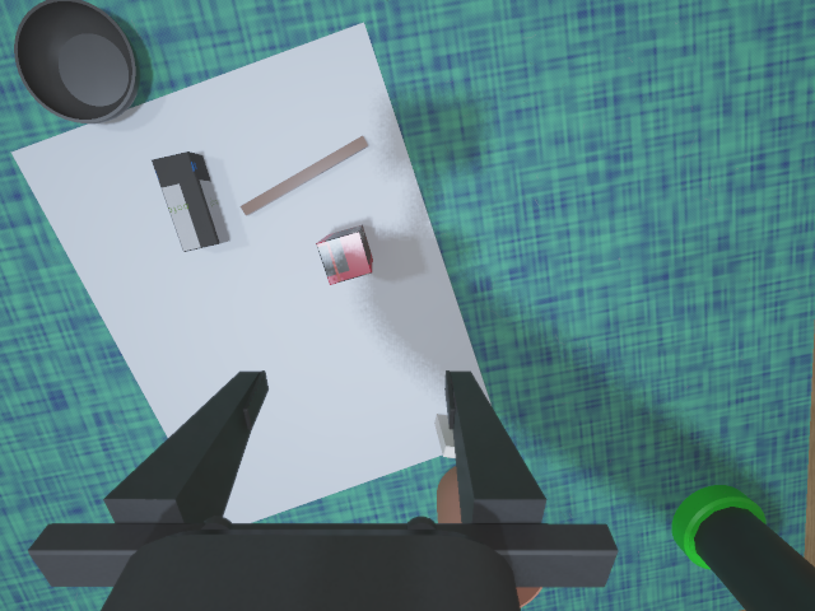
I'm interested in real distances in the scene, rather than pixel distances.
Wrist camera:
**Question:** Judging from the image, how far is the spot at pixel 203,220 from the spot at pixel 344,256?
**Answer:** 4.9 in

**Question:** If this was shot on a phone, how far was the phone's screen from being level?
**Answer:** 14 degrees

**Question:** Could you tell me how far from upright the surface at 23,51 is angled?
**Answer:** 11 degrees

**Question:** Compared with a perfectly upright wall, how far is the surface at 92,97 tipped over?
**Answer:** 89 degrees

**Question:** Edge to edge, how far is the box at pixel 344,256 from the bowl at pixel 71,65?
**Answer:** 6.7 in

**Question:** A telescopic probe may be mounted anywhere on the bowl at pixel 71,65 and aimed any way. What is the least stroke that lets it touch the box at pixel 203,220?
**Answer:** 1.6 in

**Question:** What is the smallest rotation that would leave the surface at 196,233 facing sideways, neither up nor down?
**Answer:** 90 degrees

